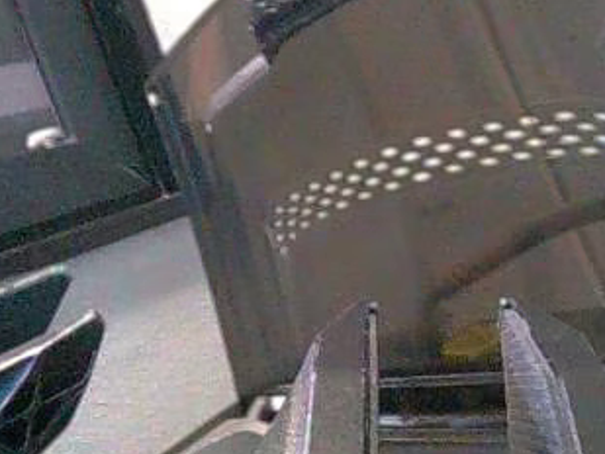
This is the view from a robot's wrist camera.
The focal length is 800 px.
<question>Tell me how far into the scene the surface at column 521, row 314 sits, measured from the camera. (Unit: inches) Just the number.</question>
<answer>3.8</answer>
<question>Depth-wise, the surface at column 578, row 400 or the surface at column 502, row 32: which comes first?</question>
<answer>surface at column 578, row 400</answer>
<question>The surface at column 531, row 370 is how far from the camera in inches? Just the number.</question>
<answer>3.6</answer>
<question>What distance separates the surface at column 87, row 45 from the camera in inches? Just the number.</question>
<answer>34.9</answer>
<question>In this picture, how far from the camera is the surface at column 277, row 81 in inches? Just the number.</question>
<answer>20.4</answer>
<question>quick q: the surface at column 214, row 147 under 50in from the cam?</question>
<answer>yes</answer>
